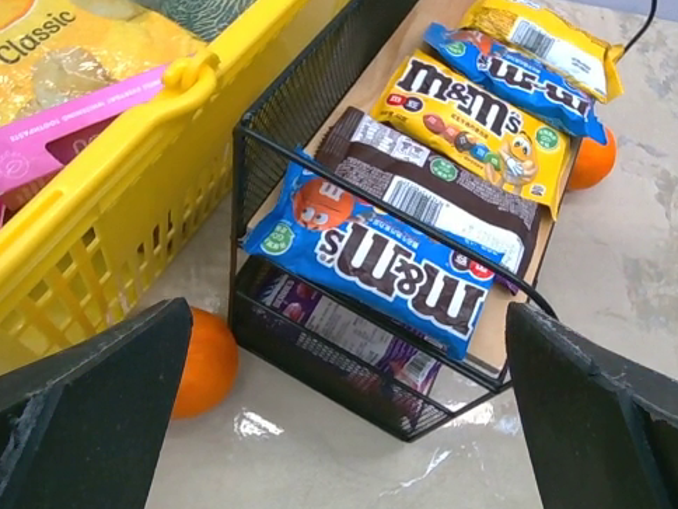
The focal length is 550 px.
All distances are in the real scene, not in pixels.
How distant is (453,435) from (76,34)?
0.39 m

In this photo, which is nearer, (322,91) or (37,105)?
(322,91)

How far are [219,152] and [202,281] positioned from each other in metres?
0.12

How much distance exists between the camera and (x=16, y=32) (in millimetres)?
332

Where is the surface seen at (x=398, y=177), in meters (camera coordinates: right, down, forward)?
(0.033, -0.042, 0.298)

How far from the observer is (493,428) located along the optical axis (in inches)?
17.16

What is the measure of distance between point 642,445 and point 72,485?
0.09 meters

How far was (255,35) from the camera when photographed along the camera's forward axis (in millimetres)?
247

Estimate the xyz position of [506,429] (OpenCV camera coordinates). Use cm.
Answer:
(13.5, 14.1, 43.8)

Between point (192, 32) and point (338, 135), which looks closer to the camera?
point (338, 135)

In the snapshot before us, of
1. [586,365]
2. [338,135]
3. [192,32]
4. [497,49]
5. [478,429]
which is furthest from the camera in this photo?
[478,429]

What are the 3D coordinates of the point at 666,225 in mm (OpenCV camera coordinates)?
(363, -32, 578)

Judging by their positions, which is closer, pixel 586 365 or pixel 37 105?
pixel 586 365

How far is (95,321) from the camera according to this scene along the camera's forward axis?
1.111 feet

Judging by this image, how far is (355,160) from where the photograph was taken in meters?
0.30

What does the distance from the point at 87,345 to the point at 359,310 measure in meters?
0.18

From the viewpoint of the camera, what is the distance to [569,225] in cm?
54.7

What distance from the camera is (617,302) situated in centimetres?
51.7

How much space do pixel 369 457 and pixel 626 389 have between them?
0.34 m

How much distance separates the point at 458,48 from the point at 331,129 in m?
0.10

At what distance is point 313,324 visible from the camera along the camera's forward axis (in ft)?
1.31

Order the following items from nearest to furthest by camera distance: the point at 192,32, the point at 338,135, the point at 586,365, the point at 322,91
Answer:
the point at 586,365, the point at 322,91, the point at 338,135, the point at 192,32

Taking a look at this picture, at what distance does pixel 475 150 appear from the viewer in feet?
1.05
